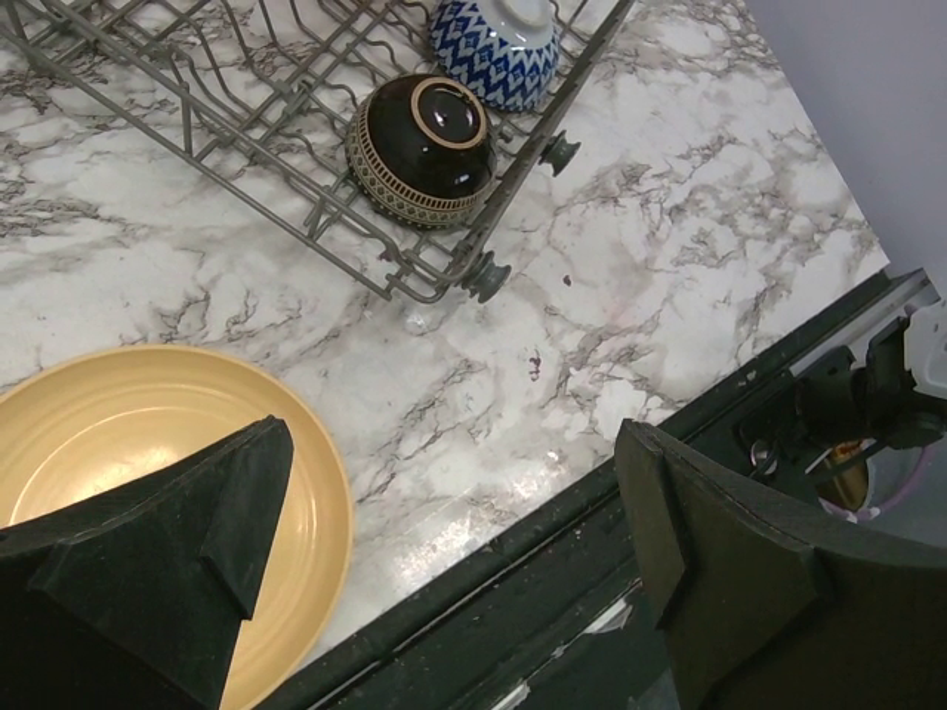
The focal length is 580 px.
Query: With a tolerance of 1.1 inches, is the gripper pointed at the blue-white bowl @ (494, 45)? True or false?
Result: False
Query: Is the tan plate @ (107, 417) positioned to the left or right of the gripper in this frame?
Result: left
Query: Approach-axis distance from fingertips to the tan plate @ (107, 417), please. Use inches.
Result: 3.7
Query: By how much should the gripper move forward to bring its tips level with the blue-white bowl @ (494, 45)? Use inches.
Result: 15.3
